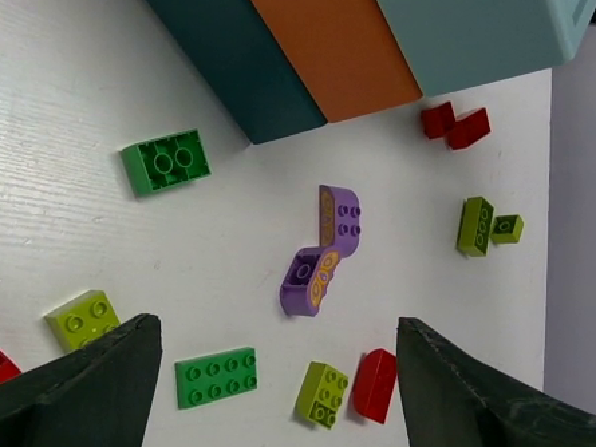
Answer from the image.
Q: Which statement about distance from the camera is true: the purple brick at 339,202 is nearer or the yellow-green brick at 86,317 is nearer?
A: The yellow-green brick is nearer.
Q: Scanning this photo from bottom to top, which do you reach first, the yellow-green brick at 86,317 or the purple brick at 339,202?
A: The yellow-green brick.
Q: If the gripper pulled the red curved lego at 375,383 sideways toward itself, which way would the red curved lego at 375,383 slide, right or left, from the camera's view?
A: Left.
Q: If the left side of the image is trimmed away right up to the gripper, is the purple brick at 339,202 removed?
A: No.
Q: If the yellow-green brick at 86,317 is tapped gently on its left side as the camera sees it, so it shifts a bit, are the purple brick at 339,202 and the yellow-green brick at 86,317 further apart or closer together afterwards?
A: Closer together.
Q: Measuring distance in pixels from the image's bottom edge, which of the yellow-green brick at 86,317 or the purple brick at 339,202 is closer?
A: The yellow-green brick.
